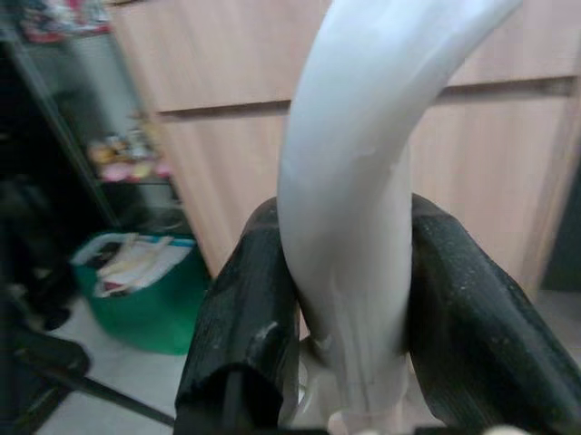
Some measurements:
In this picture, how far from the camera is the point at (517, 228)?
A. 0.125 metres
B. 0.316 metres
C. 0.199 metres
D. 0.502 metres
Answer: D
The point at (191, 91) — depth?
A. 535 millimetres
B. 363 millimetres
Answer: A
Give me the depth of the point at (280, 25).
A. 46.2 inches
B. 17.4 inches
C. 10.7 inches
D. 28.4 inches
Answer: B
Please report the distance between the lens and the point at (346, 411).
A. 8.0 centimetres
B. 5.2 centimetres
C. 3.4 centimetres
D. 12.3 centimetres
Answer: A
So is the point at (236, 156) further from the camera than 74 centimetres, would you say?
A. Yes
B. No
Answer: B
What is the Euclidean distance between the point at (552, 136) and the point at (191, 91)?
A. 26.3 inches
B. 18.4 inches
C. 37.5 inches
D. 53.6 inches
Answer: B
